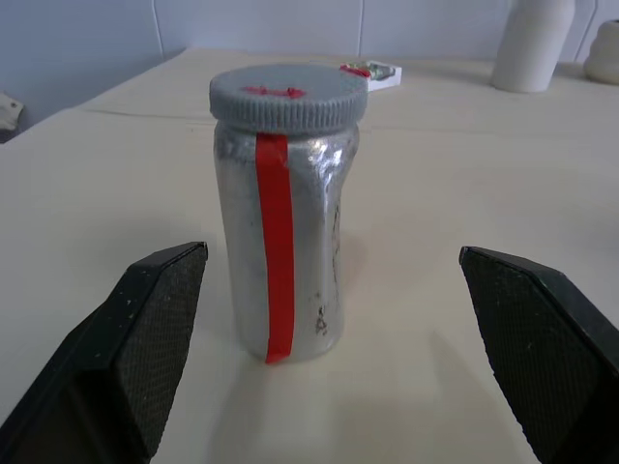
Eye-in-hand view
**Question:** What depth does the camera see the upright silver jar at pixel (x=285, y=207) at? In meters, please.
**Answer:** ~0.110 m.

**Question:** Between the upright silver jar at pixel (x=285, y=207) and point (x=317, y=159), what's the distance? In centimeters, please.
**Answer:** ~1.6 cm.

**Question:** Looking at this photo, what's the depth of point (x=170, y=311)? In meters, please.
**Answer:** ~0.076 m.

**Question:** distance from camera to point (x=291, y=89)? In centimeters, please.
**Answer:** ~10.8 cm.

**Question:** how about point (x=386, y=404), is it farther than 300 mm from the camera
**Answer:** Nope.

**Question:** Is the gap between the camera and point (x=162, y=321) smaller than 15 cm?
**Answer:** Yep.

